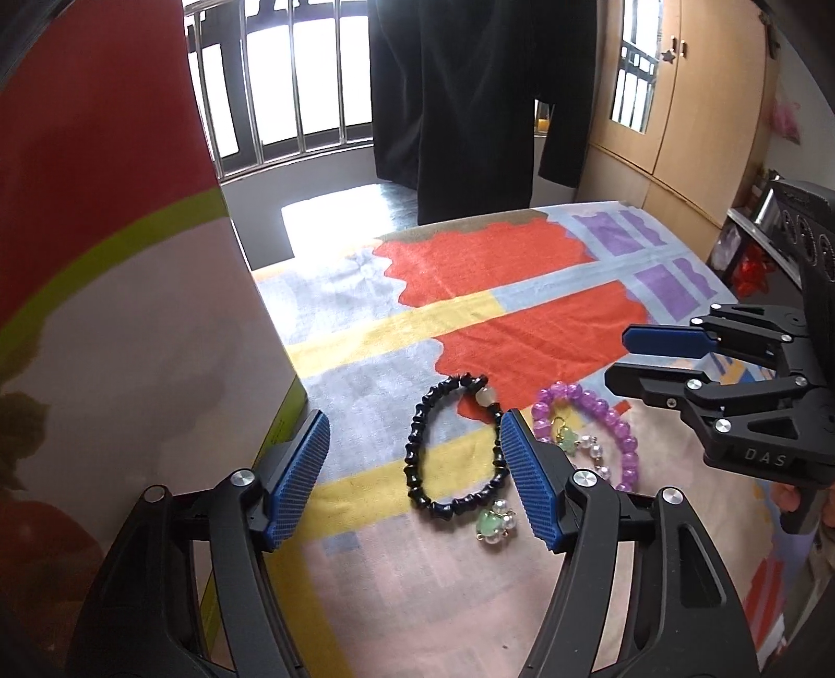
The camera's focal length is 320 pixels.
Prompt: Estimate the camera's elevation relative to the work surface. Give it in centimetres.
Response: 15.1 centimetres

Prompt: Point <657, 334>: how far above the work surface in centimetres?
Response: 4.2 centimetres

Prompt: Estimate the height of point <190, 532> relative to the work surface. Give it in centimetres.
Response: 7.3 centimetres

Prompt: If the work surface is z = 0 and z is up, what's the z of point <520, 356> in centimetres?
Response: 0.0 centimetres

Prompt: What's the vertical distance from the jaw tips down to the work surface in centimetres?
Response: 2.6 centimetres

